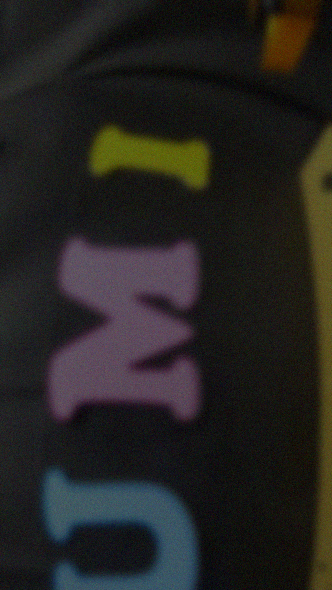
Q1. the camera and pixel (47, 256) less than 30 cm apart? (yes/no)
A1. no

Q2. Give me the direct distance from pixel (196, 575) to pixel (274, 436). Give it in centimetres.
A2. 33.1

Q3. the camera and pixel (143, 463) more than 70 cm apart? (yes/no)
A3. no

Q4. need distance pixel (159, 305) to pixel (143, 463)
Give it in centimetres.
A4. 28.9

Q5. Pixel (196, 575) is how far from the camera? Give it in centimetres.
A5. 46.7

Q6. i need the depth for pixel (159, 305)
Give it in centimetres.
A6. 64.7

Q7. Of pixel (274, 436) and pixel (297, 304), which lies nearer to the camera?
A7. pixel (274, 436)

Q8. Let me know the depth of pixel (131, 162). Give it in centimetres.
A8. 76.6

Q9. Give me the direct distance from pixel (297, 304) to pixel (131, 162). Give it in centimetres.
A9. 53.3

